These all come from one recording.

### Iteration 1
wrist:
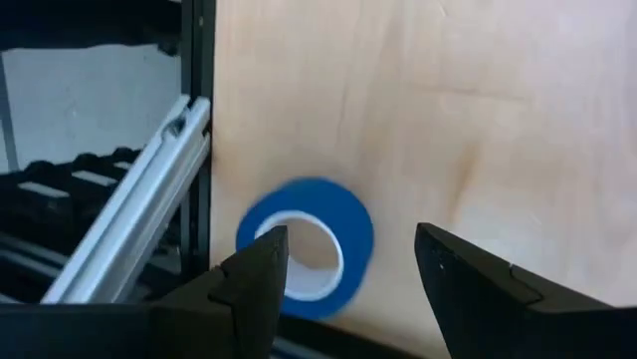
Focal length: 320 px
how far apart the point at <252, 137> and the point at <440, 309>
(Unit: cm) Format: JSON {"result_cm": 11.9}
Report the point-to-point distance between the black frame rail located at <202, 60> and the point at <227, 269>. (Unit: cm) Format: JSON {"result_cm": 13.0}
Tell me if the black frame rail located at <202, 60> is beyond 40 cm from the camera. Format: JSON {"result": false}

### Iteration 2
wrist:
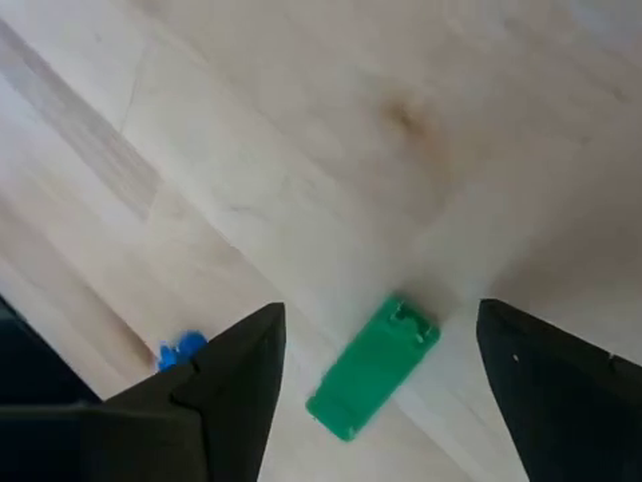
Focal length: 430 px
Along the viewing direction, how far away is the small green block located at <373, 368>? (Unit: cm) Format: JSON {"result_cm": 11.6}

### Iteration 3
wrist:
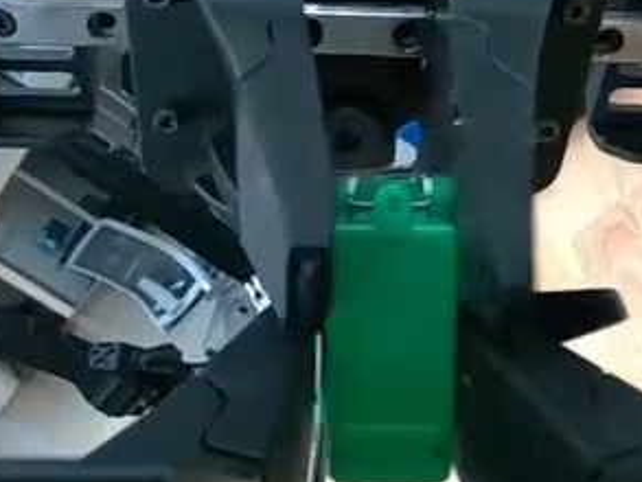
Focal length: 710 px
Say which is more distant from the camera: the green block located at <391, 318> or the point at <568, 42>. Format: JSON {"result": "point at <568, 42>"}
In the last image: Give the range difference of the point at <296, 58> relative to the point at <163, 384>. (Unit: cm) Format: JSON {"result_cm": -76.5}

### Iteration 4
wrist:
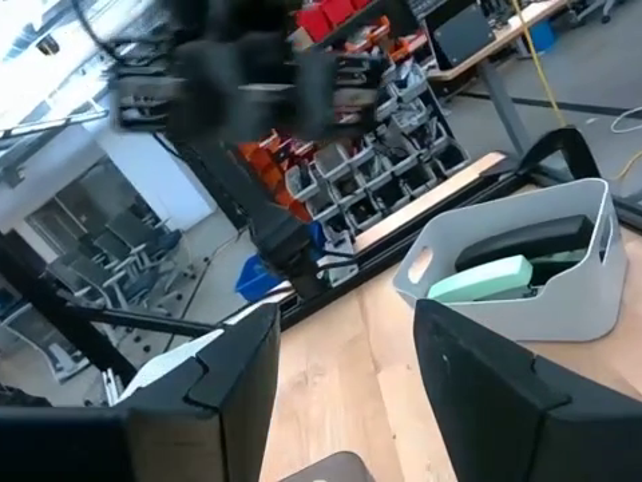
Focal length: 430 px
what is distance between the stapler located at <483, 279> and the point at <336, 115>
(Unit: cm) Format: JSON {"result_cm": 23.3}

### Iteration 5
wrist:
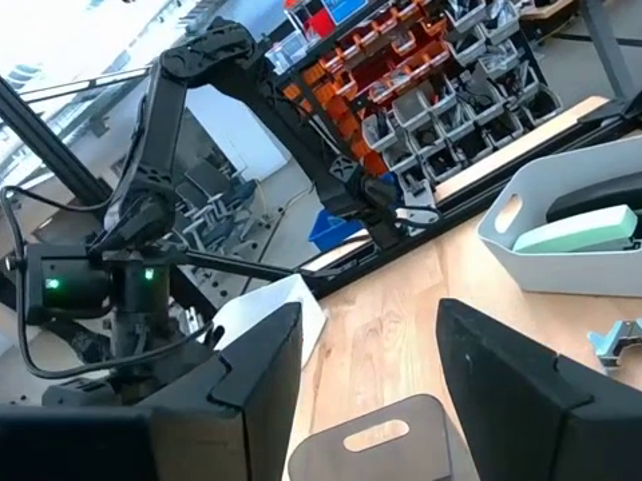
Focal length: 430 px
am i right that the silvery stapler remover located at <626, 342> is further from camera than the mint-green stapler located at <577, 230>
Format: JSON {"result": false}
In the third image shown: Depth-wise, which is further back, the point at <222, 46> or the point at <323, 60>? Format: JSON {"result": "point at <323, 60>"}
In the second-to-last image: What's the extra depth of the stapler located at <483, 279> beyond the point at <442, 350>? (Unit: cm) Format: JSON {"result_cm": 34.7}
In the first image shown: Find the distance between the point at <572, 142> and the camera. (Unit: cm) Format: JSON {"result_cm": 12.2}
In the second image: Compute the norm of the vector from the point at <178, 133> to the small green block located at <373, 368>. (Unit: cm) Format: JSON {"result_cm": 9.8}
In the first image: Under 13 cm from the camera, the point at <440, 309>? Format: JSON {"result": true}
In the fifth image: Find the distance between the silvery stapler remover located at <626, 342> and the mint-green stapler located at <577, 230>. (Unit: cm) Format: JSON {"result_cm": 11.5}
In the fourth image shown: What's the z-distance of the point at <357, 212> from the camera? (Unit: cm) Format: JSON {"result_cm": 242.0}
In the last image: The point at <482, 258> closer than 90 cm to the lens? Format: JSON {"result": true}
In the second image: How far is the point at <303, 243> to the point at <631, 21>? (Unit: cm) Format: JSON {"result_cm": 9.7}
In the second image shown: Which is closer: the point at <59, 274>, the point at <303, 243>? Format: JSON {"result": "point at <303, 243>"}
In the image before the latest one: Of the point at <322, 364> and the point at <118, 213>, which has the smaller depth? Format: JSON {"result": "point at <322, 364>"}
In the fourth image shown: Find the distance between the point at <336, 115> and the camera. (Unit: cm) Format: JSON {"result_cm": 31.3}
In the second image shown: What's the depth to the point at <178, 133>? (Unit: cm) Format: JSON {"result_cm": 14.5}
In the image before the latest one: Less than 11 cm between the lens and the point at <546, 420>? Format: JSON {"result": true}
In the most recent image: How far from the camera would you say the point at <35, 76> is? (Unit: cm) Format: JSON {"result_cm": 398.8}
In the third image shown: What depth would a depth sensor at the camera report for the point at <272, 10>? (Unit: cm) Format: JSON {"result_cm": 11.0}
